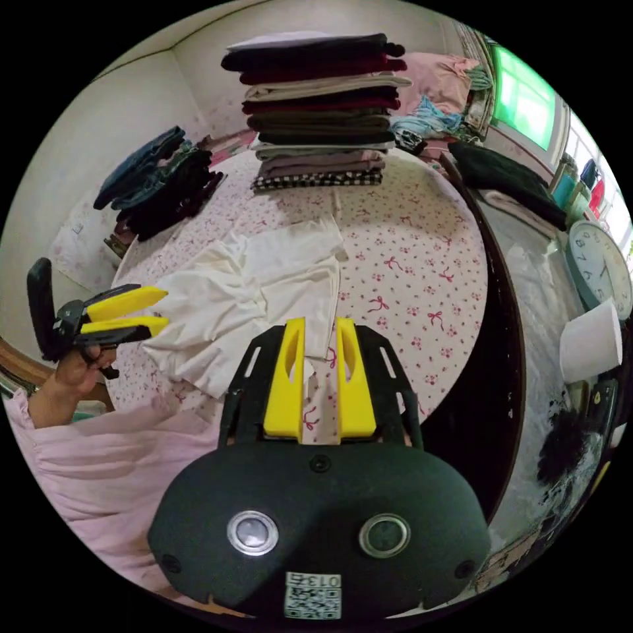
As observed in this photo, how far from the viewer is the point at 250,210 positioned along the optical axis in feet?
1.215

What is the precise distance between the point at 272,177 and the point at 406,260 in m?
0.370

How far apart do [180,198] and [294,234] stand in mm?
414

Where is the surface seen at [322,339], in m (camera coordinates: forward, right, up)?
(0.231, 0.006, -0.022)

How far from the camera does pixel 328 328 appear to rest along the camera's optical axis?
235 millimetres

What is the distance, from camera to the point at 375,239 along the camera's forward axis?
280 millimetres

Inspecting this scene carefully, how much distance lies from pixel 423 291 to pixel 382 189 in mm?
270

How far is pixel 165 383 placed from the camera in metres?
0.243

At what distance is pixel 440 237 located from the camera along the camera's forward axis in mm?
266

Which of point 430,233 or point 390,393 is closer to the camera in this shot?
point 390,393

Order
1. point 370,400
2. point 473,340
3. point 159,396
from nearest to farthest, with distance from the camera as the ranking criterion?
1. point 370,400
2. point 473,340
3. point 159,396

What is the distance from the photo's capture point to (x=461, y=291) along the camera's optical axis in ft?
0.735

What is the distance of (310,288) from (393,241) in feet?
0.524

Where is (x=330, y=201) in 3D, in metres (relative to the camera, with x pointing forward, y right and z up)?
(0.337, 0.025, 0.249)

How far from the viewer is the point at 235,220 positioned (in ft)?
1.199

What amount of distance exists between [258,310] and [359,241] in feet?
0.634

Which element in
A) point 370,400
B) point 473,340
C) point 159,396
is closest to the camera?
point 370,400

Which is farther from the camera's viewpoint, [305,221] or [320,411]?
[305,221]

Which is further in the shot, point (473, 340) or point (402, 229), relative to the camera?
point (402, 229)

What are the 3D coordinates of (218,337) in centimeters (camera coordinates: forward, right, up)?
(24.1, -14.2, -2.4)

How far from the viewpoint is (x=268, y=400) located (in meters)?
0.068

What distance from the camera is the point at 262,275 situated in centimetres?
28.5

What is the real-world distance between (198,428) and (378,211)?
0.476 m
